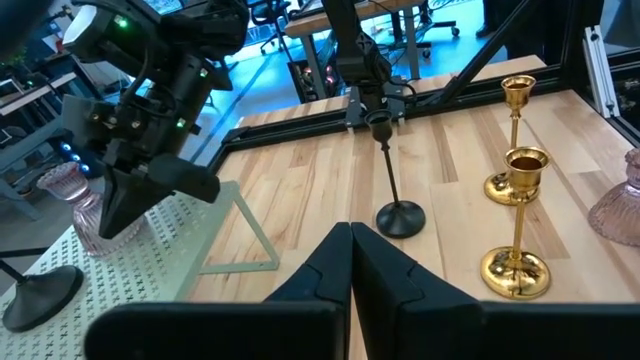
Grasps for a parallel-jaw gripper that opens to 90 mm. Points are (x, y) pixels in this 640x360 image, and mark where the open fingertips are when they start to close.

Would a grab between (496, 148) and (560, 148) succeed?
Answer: No

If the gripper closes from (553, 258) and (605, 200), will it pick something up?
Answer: No

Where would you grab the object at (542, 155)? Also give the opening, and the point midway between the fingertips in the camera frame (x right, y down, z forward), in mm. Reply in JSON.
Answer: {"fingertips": [[489, 181], [561, 186]], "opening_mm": 55, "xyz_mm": [179, 0, 285]}

